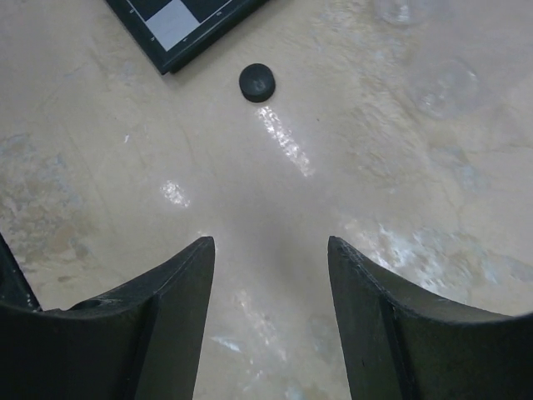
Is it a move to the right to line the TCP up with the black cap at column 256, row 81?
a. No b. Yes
a

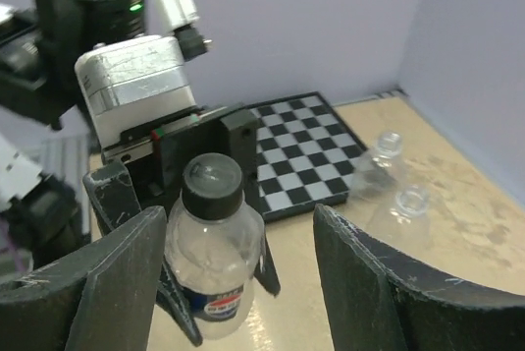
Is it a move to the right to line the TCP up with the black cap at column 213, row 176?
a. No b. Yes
a

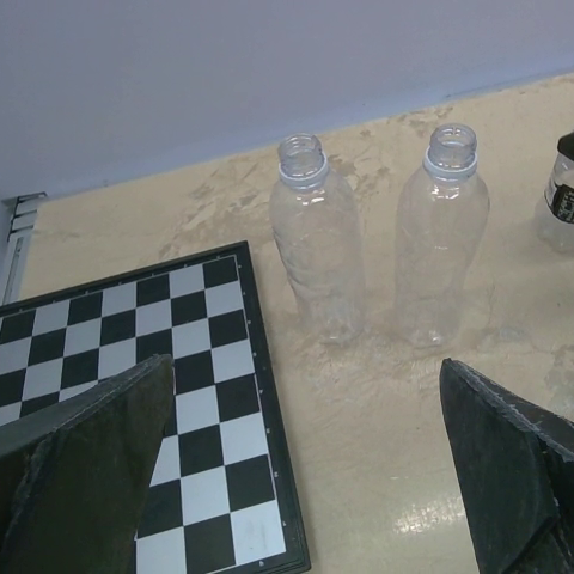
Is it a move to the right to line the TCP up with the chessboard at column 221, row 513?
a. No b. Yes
a

